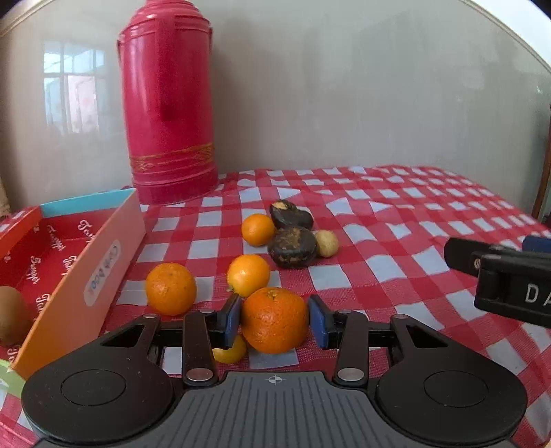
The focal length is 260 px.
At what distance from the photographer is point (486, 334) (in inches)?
5.32

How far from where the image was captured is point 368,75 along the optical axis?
42.9 cm

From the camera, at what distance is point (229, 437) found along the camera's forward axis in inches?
1.57

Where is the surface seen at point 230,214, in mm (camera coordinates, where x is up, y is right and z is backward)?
(29, -56, -313)

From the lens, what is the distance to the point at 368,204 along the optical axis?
0.313 metres

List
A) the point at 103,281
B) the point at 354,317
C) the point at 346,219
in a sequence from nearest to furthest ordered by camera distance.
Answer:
1. the point at 354,317
2. the point at 103,281
3. the point at 346,219

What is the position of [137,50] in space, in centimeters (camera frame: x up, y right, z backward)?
(25.0, -18.4, -23.7)

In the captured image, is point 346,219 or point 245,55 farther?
point 245,55

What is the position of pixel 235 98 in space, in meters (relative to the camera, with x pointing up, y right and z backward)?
(0.260, -0.075, -0.426)

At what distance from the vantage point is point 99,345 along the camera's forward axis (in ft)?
0.209

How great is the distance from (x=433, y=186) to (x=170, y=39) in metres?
0.484

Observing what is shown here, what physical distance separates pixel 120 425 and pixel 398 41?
659mm

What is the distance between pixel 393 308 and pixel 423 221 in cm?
16.8

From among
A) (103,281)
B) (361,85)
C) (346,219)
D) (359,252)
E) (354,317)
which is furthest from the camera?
(361,85)

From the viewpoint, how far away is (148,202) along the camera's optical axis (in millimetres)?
346

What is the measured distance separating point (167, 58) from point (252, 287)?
0.279 meters

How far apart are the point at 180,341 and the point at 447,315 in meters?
0.184

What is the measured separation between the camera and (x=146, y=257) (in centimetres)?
23.6

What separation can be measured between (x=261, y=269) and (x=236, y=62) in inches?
16.15

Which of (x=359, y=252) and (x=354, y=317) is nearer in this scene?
(x=354, y=317)

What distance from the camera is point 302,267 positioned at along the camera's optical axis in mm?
218

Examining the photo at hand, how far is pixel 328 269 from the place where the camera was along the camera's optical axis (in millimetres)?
217

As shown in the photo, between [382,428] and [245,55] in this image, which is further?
[245,55]
